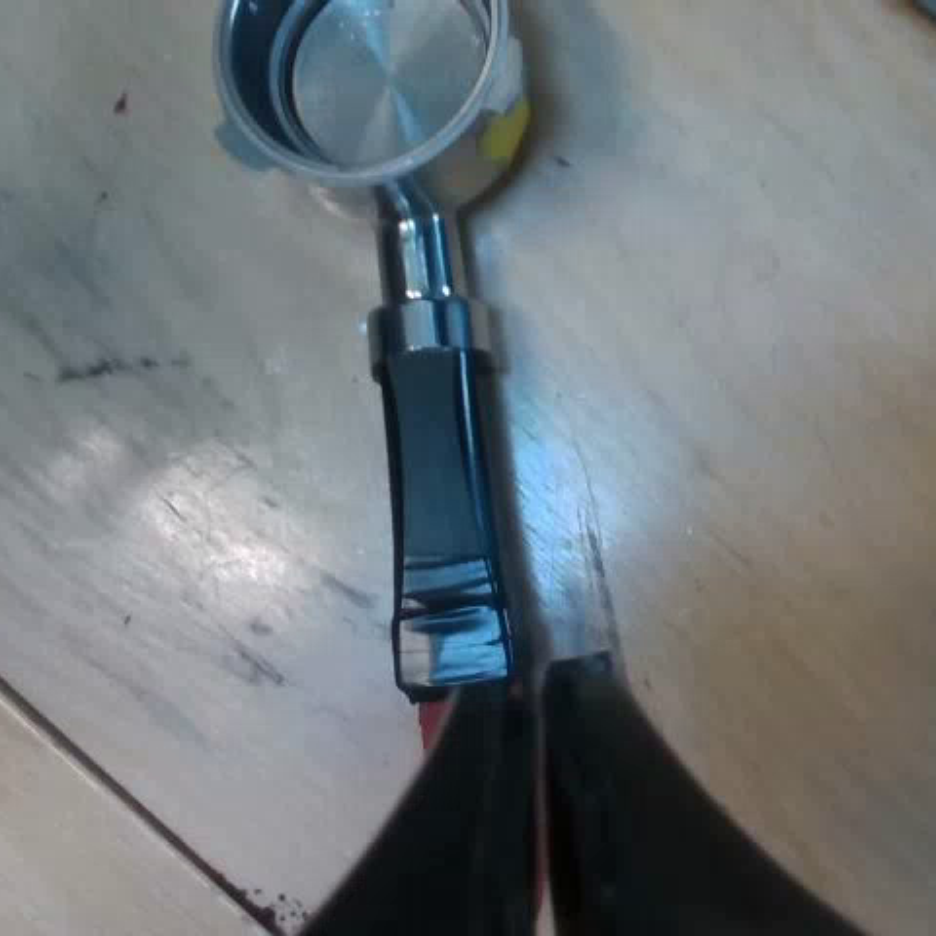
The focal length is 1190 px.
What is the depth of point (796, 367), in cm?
25.9
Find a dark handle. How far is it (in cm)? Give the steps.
Position in the image: (449, 623)
Endpoints: (395, 528), (492, 518)
Apparent size = sqrt((492 - 395)^2 + (528 - 518)^2) = 98 px
Real size ≈ 2.0 cm
Distance = focal length * real size / apparent size = 1190 * 2.0 / 98 = 24.3 cm
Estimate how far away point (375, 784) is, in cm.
26.9
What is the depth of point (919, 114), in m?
0.26
